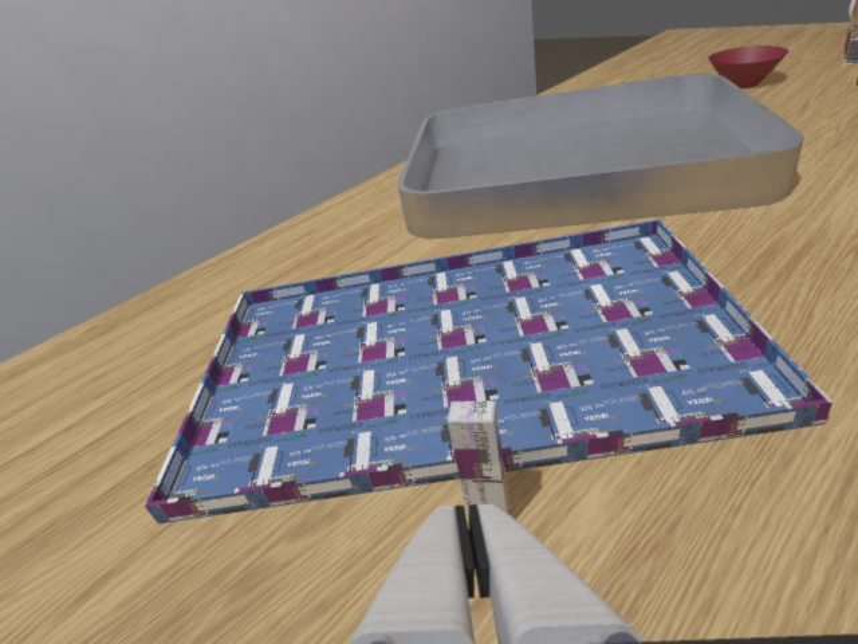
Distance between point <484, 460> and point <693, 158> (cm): 42
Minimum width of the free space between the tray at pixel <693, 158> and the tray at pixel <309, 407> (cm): 3
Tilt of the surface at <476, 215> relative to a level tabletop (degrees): 90
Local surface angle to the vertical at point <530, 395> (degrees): 90
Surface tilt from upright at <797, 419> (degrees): 0
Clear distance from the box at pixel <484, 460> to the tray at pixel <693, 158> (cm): 27
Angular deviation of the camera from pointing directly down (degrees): 55
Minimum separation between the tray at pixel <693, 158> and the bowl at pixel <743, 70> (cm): 7
